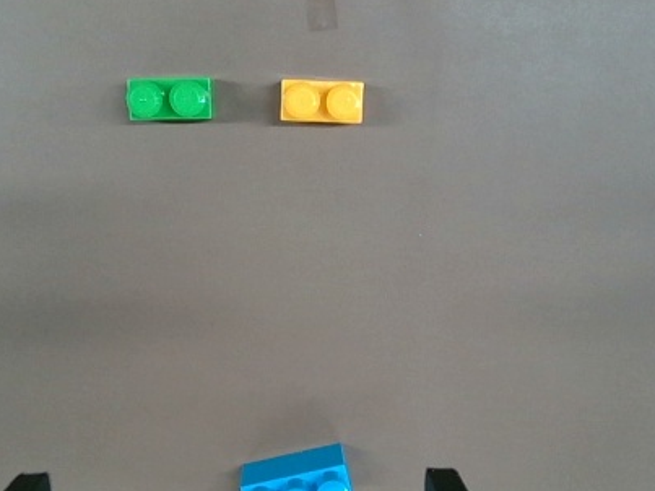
Q: To pan the camera from the block at pixel (288, 482) toward the green brick at pixel (155, 98), which way should it turn, left or right?
A: left
Q: Which direction would be a mistaken instruction for sliding from the block at pixel (288, 482) over to the green brick at pixel (155, 98) in this image, left or right?
A: right
Q: Cropping slivers off the image's lower edge, which object is lost sooner, the green brick at pixel (155, 98) or the block at pixel (288, 482)?
A: the block
